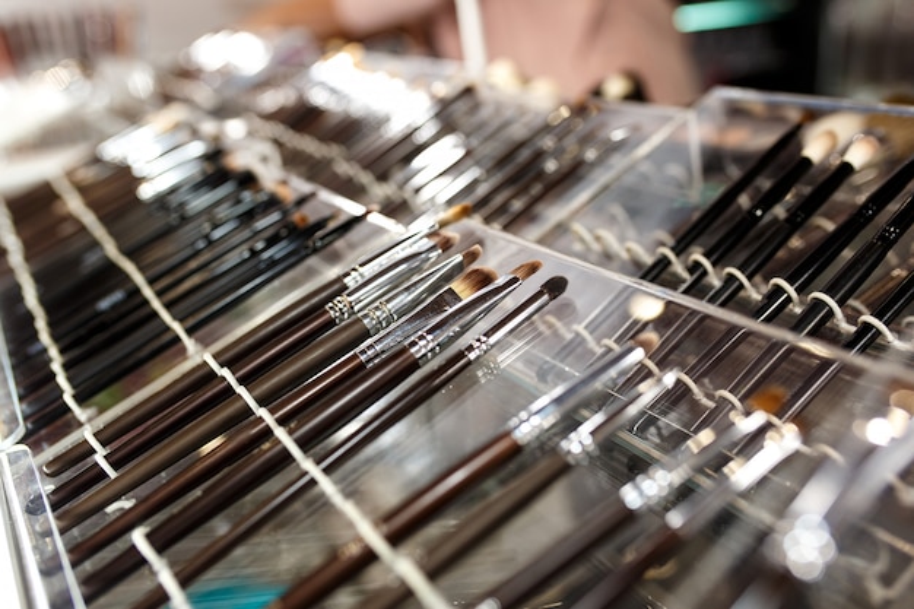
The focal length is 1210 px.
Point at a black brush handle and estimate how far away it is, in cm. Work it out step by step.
Pixel: (722, 203)
Opposite edges: (646, 279), (800, 123)
Span in pixels = sqrt((800 - 646)**2 + (279 - 123)**2) = 219 px
Real span ~ 7.5 cm
Distance from the camera = focal length * real span / span in pixels = 1210 * 7.5 / 219 = 41.4 cm
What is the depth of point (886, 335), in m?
0.34
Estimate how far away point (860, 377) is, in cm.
30.9
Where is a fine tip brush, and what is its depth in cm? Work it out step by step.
Pixel: (241, 409)
Opposite edges: (57, 519), (495, 273)
Span in pixels = sqrt((495 - 57)**2 + (519 - 273)**2) = 502 px
Real span ~ 14.1 cm
Distance from the camera = focal length * real span / span in pixels = 1210 * 14.1 / 502 = 34.0 cm
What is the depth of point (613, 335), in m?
0.35
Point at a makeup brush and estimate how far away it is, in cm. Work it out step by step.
Pixel: (307, 428)
Opposite edges: (85, 589), (502, 291)
Span in pixels = sqrt((502 - 85)**2 + (589 - 291)**2) = 513 px
Real span ~ 13.9 cm
Distance from the camera = focal length * real span / span in pixels = 1210 * 13.9 / 513 = 32.8 cm
